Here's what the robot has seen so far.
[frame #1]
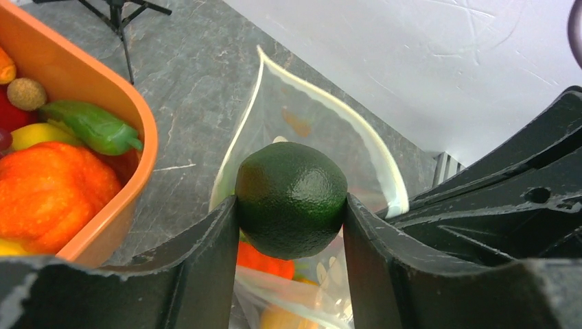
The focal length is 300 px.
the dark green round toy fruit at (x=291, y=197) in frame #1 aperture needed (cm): 4.8
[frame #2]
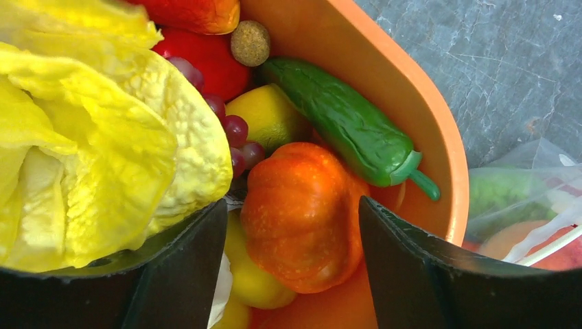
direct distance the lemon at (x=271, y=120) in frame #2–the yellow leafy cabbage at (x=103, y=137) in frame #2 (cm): 9.5
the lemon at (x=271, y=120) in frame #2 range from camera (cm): 18.0
